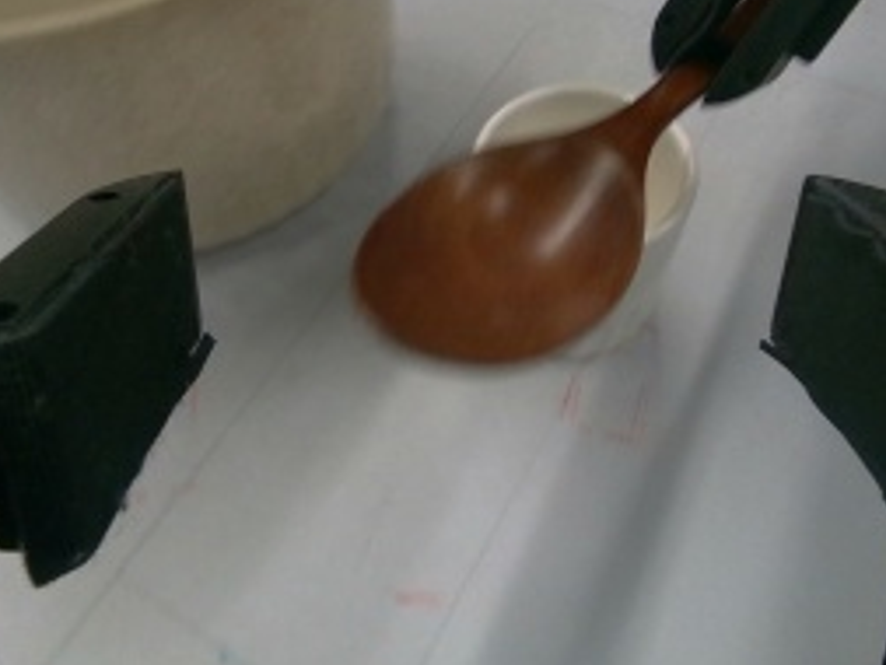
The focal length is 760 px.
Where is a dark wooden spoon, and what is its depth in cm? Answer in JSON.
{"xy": [495, 260], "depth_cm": 14.7}
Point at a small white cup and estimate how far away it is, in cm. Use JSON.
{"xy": [548, 110], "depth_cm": 23.3}
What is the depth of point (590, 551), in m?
0.226
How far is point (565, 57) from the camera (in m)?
0.337
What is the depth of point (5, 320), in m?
0.072
